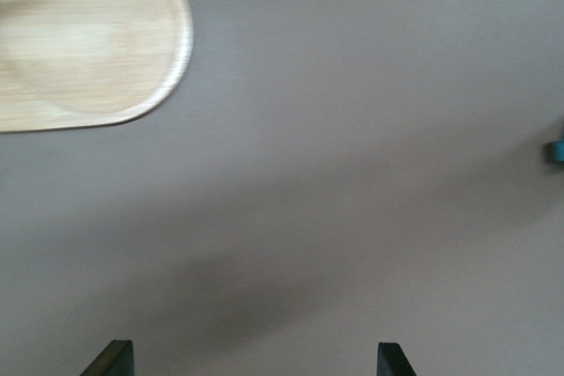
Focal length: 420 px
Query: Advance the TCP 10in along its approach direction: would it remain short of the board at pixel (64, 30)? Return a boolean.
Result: False
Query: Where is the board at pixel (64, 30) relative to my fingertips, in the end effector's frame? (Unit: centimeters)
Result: left by 14.0 / up by 16.4 / forward by 13.2
